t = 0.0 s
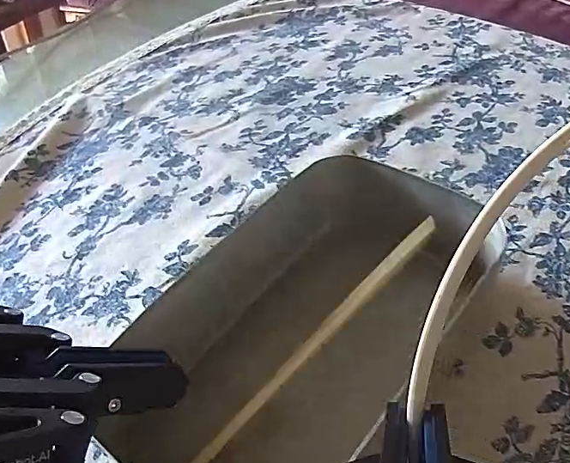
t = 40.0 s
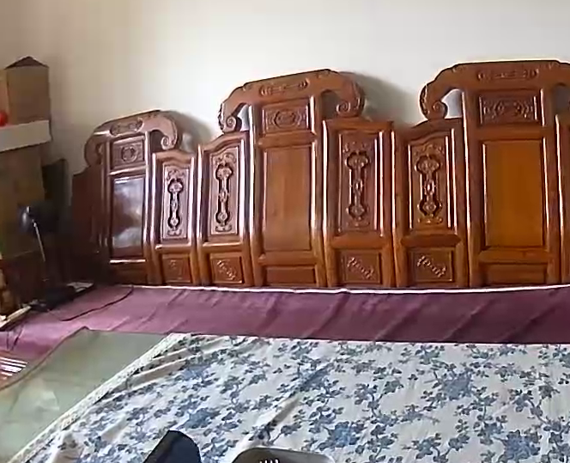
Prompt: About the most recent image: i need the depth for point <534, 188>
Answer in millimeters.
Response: 1356 mm

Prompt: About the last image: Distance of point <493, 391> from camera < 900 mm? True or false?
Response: true

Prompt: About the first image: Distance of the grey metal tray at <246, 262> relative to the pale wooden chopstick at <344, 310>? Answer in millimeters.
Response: 60 mm

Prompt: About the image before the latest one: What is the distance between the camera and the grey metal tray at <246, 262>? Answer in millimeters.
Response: 289 mm

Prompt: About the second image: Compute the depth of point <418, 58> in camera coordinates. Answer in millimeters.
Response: 1524 mm

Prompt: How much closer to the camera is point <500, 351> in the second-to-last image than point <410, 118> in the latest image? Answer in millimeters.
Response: 1316 mm

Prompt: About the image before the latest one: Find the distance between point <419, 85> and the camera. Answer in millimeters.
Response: 474 mm

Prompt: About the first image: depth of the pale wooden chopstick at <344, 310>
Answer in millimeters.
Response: 287 mm

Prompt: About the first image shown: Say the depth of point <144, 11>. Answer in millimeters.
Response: 774 mm

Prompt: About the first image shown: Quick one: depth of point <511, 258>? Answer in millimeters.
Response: 303 mm

